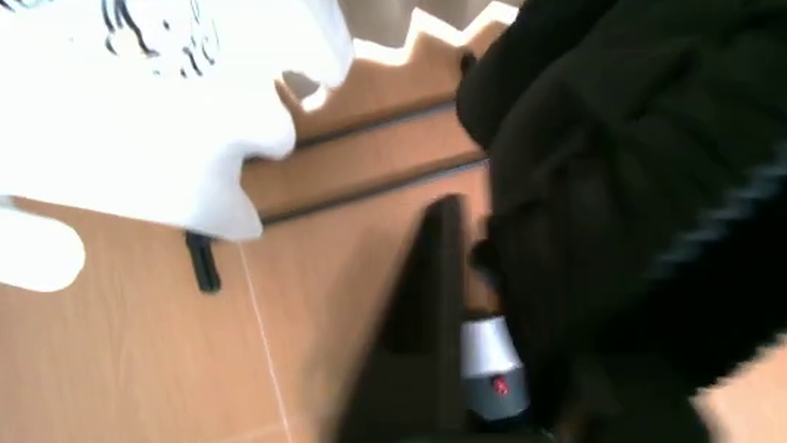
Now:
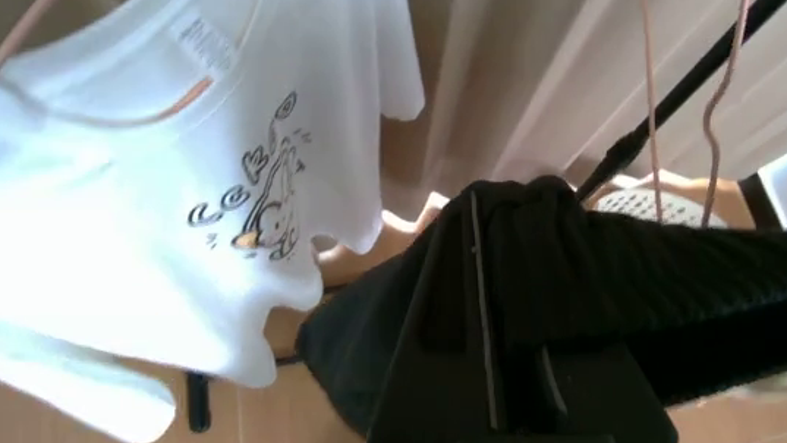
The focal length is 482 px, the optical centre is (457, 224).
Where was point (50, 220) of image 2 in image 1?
out of view
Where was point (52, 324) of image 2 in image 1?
out of view
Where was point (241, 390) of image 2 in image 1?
[243, 248]
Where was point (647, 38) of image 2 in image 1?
out of view
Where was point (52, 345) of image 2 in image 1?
out of view
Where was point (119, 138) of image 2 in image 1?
out of view
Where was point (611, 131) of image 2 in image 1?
out of view
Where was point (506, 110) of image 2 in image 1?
out of view
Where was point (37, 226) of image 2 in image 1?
out of view
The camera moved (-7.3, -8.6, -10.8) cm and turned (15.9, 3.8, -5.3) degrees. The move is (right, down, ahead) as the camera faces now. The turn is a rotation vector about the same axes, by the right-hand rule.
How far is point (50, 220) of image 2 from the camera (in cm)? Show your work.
Same point in image 1: out of view, so can't triangulate
Estimated depth ≈ 28.0 cm
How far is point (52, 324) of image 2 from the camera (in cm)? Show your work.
Same point in image 1: out of view, so can't triangulate
Estimated depth ≈ 32.6 cm
